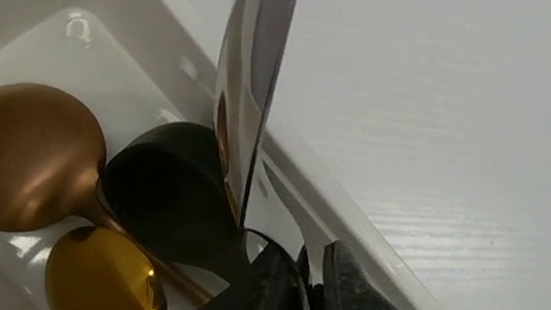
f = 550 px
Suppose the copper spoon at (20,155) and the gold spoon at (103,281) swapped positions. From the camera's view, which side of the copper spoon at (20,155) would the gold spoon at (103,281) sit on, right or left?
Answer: Left
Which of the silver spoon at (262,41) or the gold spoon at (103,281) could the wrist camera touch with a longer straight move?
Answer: The gold spoon
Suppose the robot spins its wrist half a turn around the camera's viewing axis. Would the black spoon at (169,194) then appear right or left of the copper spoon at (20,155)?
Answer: Left
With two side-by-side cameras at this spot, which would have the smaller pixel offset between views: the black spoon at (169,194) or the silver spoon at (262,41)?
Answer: The black spoon
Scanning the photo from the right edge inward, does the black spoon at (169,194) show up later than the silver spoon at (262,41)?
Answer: Yes
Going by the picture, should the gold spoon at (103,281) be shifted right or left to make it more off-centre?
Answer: Left
